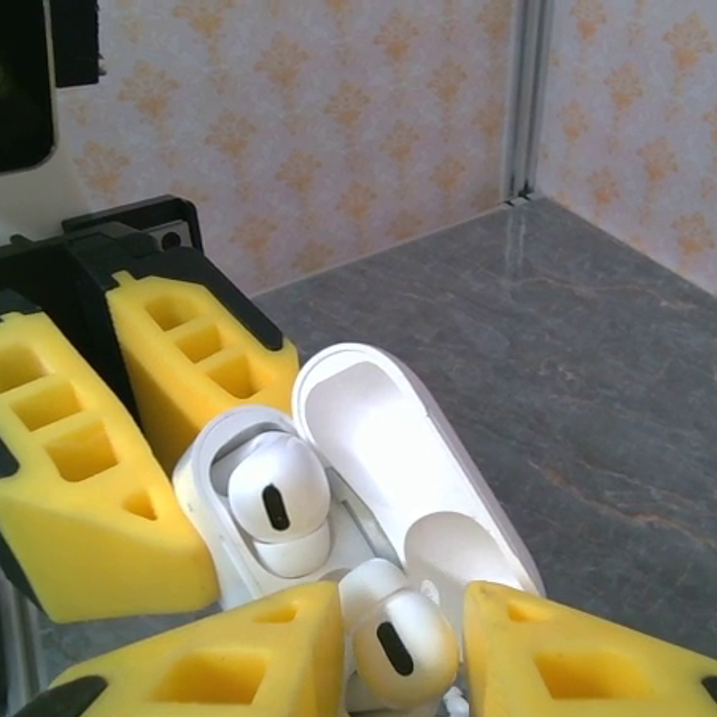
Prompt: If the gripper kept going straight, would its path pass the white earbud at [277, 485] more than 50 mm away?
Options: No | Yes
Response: No

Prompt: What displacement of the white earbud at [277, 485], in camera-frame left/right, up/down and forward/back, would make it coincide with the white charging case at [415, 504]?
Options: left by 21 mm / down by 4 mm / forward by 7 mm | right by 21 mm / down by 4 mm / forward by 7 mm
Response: right by 21 mm / down by 4 mm / forward by 7 mm

